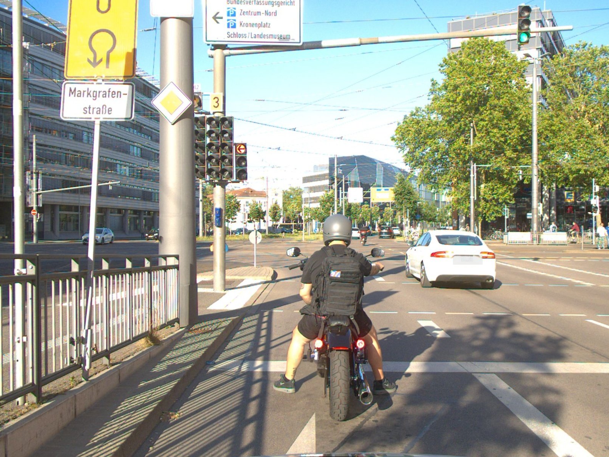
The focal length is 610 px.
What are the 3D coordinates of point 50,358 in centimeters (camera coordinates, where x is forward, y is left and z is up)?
(436, 176, -86)

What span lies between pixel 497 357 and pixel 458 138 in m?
57.0

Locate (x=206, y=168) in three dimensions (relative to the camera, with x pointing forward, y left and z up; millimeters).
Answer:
(13691, 2167, 1254)

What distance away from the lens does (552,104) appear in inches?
2624

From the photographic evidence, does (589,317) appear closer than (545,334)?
No

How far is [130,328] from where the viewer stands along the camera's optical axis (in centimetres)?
624

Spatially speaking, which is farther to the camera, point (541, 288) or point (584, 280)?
point (584, 280)

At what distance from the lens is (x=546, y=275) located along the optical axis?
64.3 ft

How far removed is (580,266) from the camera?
77.6ft

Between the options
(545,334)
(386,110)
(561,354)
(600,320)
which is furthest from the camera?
(386,110)

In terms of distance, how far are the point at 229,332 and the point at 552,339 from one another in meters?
4.52

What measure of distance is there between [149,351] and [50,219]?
77.6m

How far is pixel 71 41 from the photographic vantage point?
5326 millimetres

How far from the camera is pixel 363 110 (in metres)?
26.8

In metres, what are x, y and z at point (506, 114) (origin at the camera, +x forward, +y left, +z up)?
(59.65, -19.91, 10.69)

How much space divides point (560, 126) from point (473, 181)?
10140 mm

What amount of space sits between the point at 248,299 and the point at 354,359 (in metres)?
8.11

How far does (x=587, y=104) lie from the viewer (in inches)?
2440

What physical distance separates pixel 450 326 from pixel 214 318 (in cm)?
366

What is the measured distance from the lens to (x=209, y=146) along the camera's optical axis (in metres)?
13.9

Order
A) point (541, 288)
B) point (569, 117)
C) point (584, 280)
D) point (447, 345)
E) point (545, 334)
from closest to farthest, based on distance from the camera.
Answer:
point (447, 345)
point (545, 334)
point (541, 288)
point (584, 280)
point (569, 117)

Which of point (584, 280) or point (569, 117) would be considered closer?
point (584, 280)

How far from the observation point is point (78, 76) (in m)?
5.30
